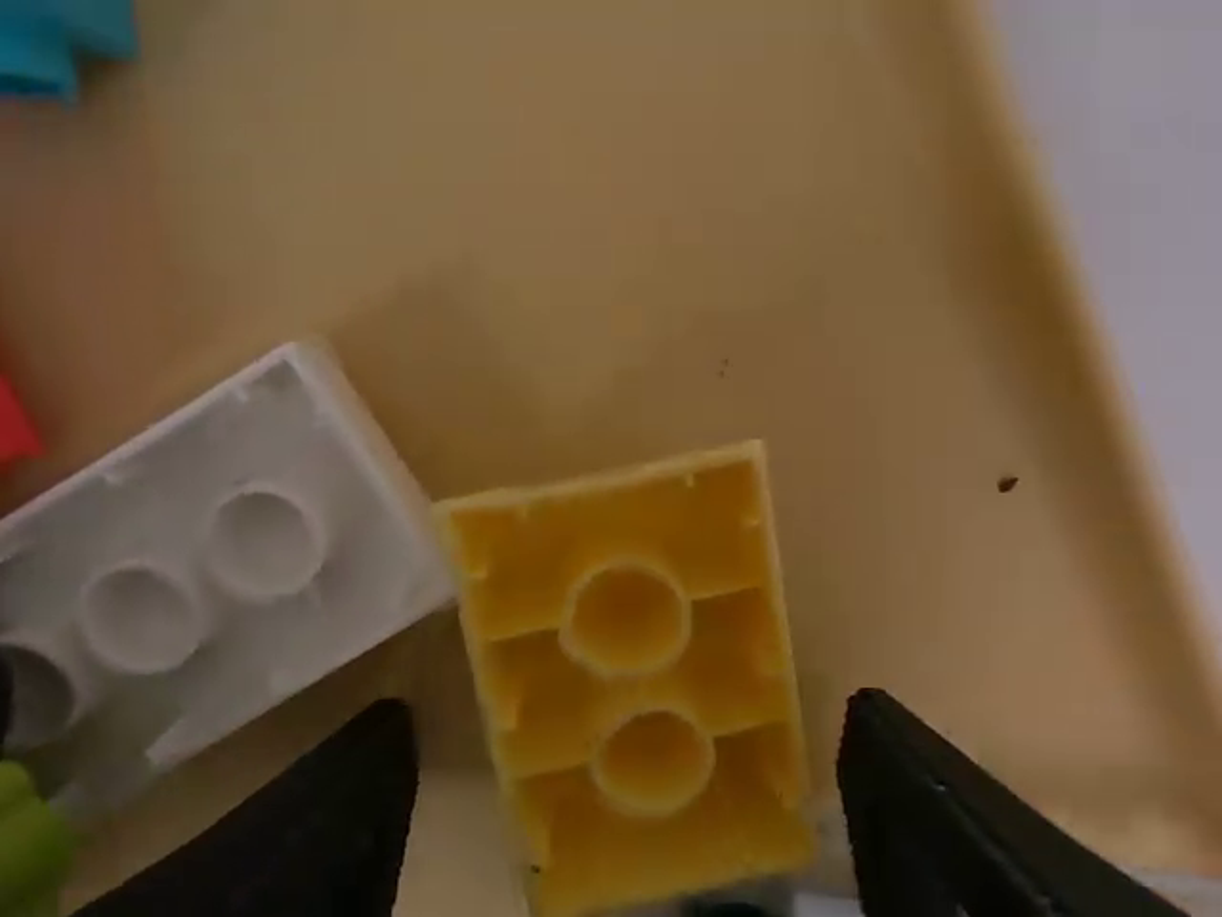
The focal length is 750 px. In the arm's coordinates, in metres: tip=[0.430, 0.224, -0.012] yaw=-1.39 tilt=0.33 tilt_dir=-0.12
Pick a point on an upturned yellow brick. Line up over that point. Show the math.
Upturned yellow brick: at (634, 669)
Where the gripper would land: (631, 736)
Gap right in the picture ~ 0.000 m
Gap up in the picture ~ 0.014 m
Picture right, in the arm's axes = (cos(yaw), sin(yaw)) = (cos(-1.39), sin(-1.39)) = (0.180, -0.984)
Picture up, in the arm's axes = (-sin(yaw), cos(yaw)) = (0.984, 0.180)
Move = gap right * picture right + gap up * picture up = 0.000 * (0.180, -0.984) + 0.014 * (0.984, 0.180) = (0.014, 0.003) m
Target = tip + move = (0.430, 0.224) + (0.014, 0.003) = (0.444, 0.227) m
Distance to move = sqrt(0.014**2 + 0.003**2) = 0.014 m
Already lined up (within 0.02 m)? 0.014 < 0.02, so yes
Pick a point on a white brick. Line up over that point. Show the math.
White brick: at (231, 554)
Where the gripper would land: (631, 736)
Gap right in the picture ~ -0.044 m
Gap up in the picture ~ 0.026 m
Picture right, in the arm's axes = (cos(yaw), sin(yaw)) = (cos(-1.39), sin(-1.39)) = (0.180, -0.984)
Picture up, in the arm's axes = (-sin(yaw), cos(yaw)) = (0.984, 0.180)
Move = gap right * picture right + gap up * picture up = -0.044 * (0.180, -0.984) + 0.026 * (0.984, 0.180) = (0.018, 0.048) m
Target = tip + move = (0.430, 0.224) + (0.018, 0.048) = (0.448, 0.272) m
Distance to move = sqrt(0.018**2 + 0.048**2) = 0.051 m
Already lined up (within 0.02 m)? 0.051 >= 0.02, so no
